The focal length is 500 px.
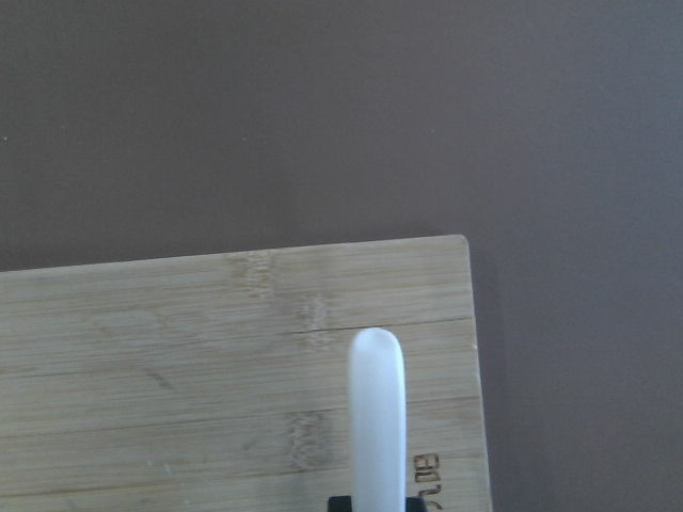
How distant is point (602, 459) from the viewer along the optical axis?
0.210 m

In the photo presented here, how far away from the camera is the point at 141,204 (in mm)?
215

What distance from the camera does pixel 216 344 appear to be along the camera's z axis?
19.7 centimetres

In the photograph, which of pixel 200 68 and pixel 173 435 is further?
pixel 200 68

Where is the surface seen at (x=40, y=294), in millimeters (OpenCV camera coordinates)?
(-120, 14, 197)

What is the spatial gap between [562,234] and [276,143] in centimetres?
13.2

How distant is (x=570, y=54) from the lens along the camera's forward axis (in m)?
0.225

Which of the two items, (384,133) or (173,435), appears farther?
(384,133)

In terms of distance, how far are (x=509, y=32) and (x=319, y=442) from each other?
197 mm

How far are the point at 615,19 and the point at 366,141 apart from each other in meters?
0.128

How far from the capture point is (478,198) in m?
0.218

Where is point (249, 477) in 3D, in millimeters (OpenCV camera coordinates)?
(-36, 85, 194)

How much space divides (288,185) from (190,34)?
3.20 inches

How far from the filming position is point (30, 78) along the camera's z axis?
21.8 centimetres

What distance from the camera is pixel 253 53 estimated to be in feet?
0.728

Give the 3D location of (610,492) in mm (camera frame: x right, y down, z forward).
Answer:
(114, 99, 209)

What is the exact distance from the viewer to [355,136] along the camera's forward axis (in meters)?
0.220

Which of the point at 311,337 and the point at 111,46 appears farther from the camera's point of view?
the point at 111,46

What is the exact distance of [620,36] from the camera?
8.90 inches

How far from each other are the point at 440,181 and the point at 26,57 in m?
0.192

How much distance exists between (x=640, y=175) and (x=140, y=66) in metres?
0.228
